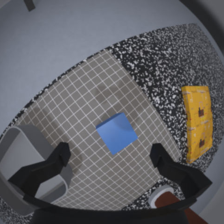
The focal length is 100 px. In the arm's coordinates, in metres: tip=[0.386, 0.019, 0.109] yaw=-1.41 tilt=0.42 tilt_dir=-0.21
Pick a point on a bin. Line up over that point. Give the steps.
Bin: pixel (20, 157)
Going straight down, the gripper lands at: (103, 138)
Gap right in the picture ≈ -0.210 m
Gap up in the picture ≈ -0.075 m
Picture right, in the arm's axes = (cos(yaw), sin(yaw)) = (cos(-1.41), sin(-1.41)) = (0.160, -0.987)
Picture up, in the arm's axes = (-sin(yaw), cos(yaw)) = (0.987, 0.160)
Move = gap right * picture right + gap up * picture up = -0.210 * (0.160, -0.987) + (-0.075) * (0.987, 0.160) = (-0.108, 0.195) m
Goal = tip + move = (0.386, 0.019) + (-0.108, 0.195) = (0.278, 0.214) m
Distance to move = sqrt((-0.108)^2 + 0.195^2) = 0.223 m
Lined up to begin with (within 0.02 m)? 0.223 >= 0.02, so no
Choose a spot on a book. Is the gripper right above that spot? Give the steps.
Book: pixel (198, 121)
Going straight down, the gripper lands at: (103, 138)
Gap right in the picture ≈ 0.294 m
Gap up in the picture ≈ 0.022 m
Picture right, in the arm's axes = (cos(yaw), sin(yaw)) = (cos(-1.41), sin(-1.41)) = (0.160, -0.987)
Picture up, in the arm's axes = (-sin(yaw), cos(yaw)) = (0.987, 0.160)
Move = gap right * picture right + gap up * picture up = 0.294 * (0.160, -0.987) + 0.022 * (0.987, 0.160) = (0.069, -0.287) m
Goal = tip + move = (0.386, 0.019) + (0.069, -0.287) = (0.455, -0.268) m
Distance to move = sqrt(0.069^2 + (-0.287)^2) = 0.295 m
Lined up (within 0.02 m)? 0.295 >= 0.02, so no
